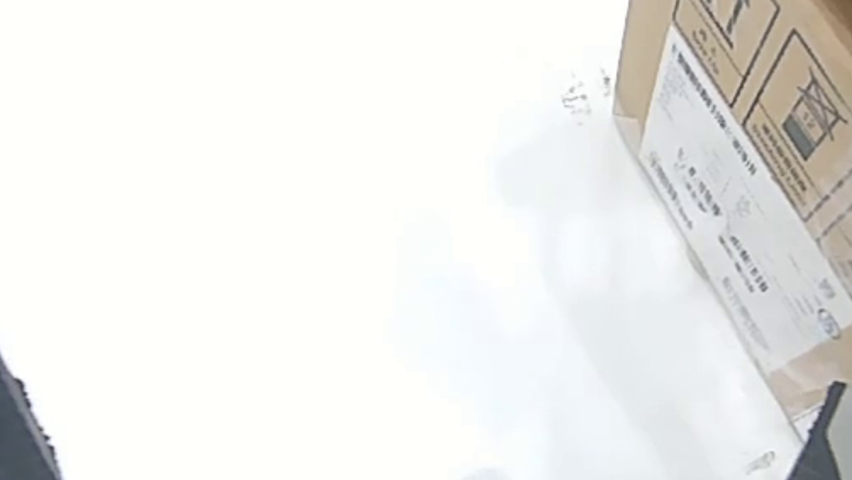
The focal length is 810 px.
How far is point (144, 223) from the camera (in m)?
0.36
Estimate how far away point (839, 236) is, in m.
0.21
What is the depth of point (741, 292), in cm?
29.4
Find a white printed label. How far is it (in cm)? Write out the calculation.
Location: (781, 290)
Edges: (655, 88), (814, 346)
Apparent size = sqrt((814 - 655)^2 + (346 - 88)^2) = 303 px
Actual size: about 9.9 cm
Distance = focal length * actual size / apparent size = 810 * 9.9 / 303 = 26.5 cm
